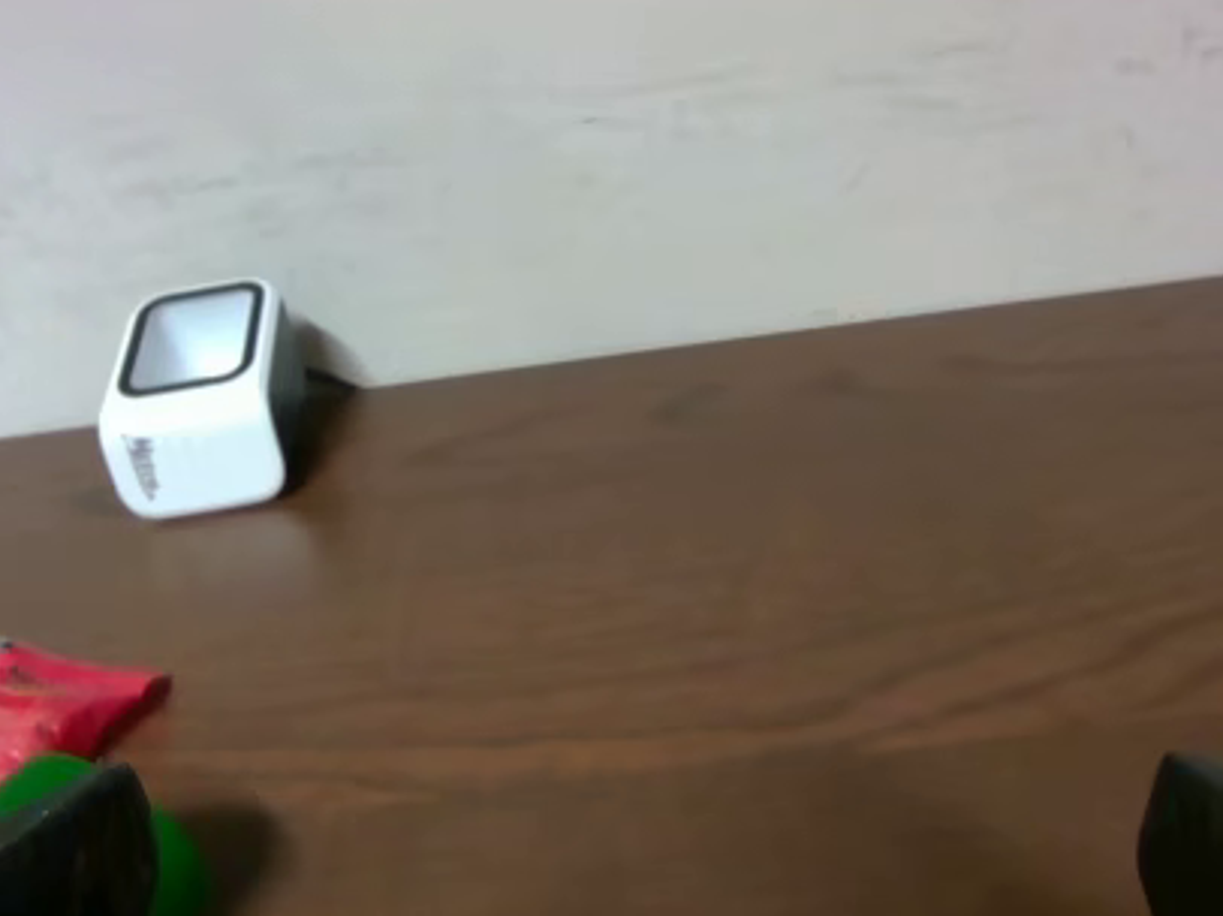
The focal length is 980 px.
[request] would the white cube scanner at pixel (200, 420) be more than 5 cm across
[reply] yep
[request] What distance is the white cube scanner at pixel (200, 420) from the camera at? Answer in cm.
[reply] Close to 48.2 cm.
